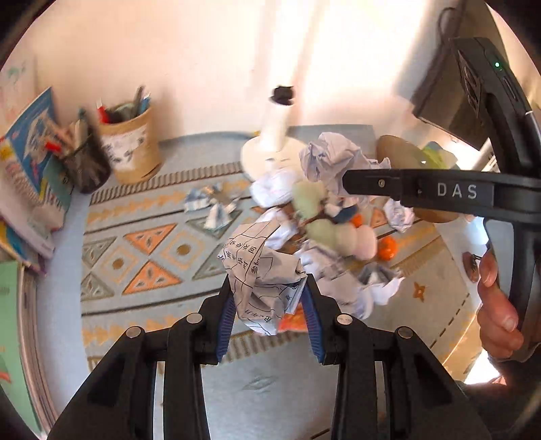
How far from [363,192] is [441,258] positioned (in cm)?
39.2

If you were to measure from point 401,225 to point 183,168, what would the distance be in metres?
0.410

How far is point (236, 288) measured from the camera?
0.104m

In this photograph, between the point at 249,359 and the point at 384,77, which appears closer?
the point at 249,359

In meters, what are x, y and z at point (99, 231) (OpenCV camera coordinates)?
(-0.260, 0.007, 0.242)

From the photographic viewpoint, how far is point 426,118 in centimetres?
36.7

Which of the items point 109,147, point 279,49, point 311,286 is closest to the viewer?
point 311,286

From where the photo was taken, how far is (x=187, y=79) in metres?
0.264

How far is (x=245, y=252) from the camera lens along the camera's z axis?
0.115 metres

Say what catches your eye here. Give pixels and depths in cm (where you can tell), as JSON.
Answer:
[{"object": "folded paper scrap", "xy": [215, 203], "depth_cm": 29.4}, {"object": "crumpled printed paper ball", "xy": [260, 270]}, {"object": "patterned mat", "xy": [142, 250], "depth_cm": 24.4}]

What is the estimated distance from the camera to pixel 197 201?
0.289m

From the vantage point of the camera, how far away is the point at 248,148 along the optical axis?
14.39 inches

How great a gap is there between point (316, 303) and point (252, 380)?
17.1cm

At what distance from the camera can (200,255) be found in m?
0.259

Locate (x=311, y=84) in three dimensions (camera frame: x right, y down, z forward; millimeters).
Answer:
(88, -290, 345)

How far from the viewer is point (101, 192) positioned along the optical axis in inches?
10.90

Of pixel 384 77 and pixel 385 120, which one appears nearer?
pixel 384 77

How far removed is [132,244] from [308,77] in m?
0.427
